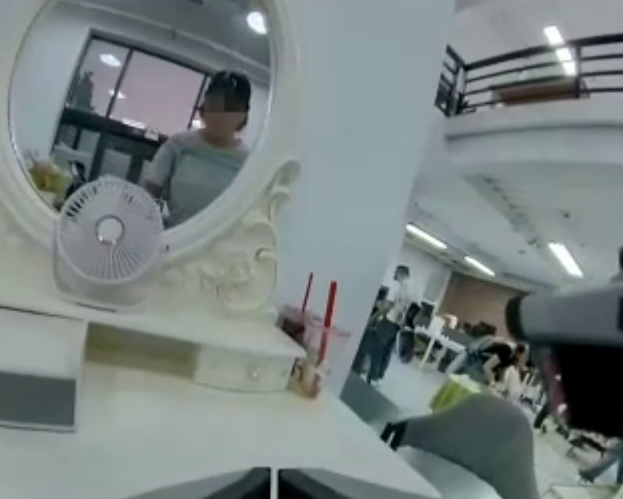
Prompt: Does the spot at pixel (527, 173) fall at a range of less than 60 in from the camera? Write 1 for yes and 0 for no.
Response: 0

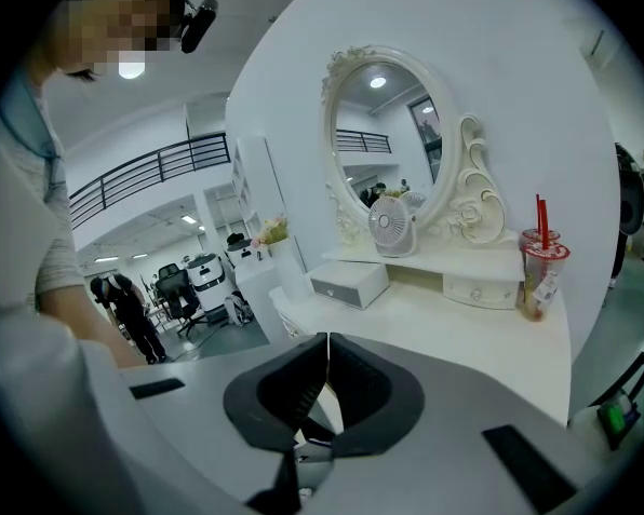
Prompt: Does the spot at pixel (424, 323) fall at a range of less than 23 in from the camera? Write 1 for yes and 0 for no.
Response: 1

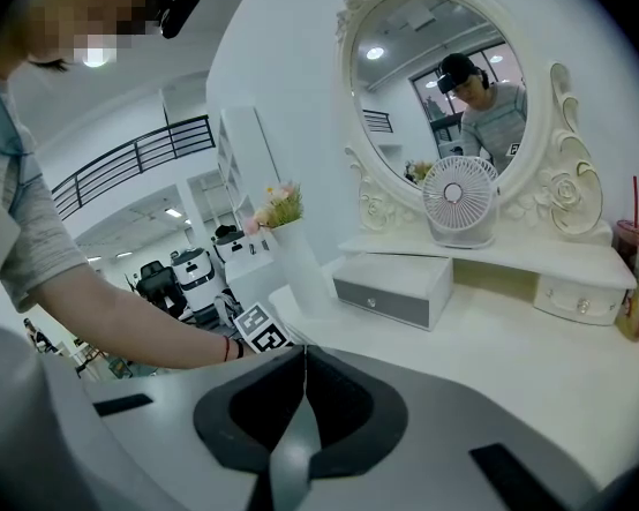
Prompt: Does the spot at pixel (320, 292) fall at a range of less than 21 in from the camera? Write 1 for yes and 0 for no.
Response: 1

